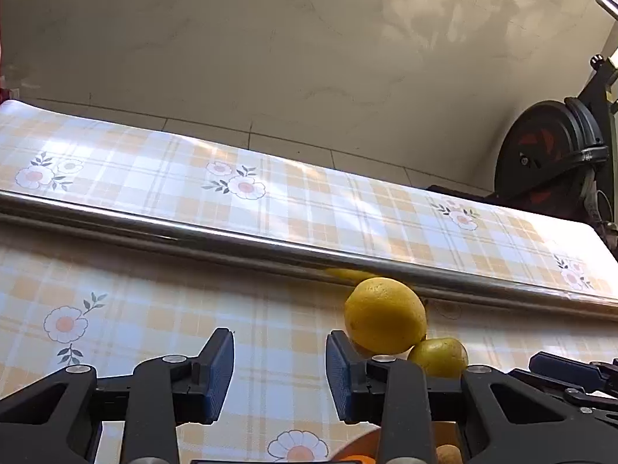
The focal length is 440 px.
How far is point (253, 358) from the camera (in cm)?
29.6
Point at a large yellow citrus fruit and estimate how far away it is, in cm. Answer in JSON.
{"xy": [384, 317], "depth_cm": 29.6}
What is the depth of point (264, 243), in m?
0.345
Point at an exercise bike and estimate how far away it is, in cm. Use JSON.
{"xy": [556, 168], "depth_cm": 110.6}
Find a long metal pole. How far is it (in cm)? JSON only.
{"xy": [114, 227], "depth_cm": 32.6}
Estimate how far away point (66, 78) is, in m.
1.355
